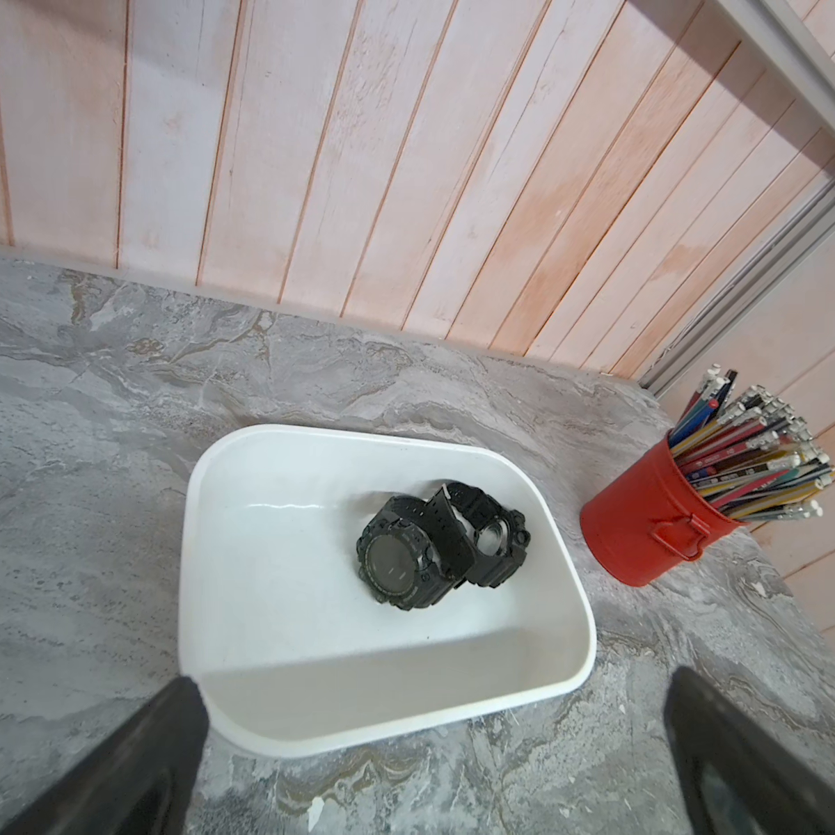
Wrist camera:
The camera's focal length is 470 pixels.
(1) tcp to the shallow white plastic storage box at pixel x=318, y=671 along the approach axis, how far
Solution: 11.6 cm
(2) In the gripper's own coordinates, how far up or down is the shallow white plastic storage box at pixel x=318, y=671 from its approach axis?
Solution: 14.8 cm down
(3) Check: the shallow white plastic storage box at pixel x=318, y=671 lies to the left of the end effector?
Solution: Yep
